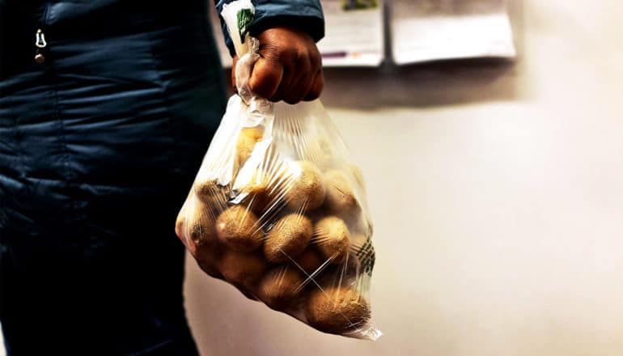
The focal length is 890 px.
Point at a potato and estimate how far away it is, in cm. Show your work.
Position in the image: (336, 310)
Endpoints: (305, 309), (370, 311)
Apparent span = sqrt((370 - 305)^2 + (311 - 309)^2) = 65 px
Real span: about 7.5 cm
Depth = focal length * real span / apparent span = 890 * 7.5 / 65 = 102.7 cm
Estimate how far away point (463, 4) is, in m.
1.412
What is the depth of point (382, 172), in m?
1.490
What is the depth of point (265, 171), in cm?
101.4
